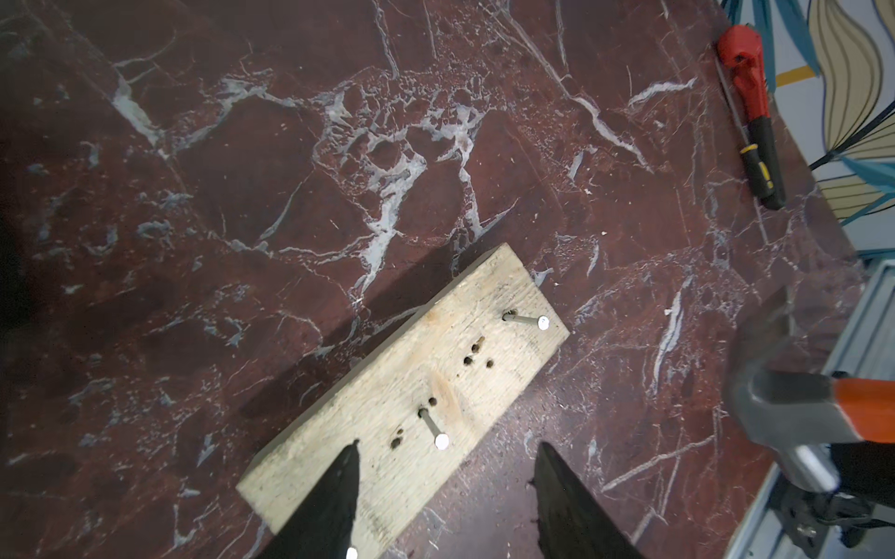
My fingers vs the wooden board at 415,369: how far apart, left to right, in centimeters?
1.9 cm left.
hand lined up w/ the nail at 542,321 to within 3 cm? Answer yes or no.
No.
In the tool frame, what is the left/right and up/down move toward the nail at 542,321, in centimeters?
5.9 cm right, 2.2 cm down.
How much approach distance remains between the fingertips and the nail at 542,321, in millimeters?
Approx. 100 mm.
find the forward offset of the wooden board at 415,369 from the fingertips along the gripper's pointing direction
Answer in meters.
Approx. 0.083 m.
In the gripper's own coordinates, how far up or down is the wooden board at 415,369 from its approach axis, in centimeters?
4.3 cm down.
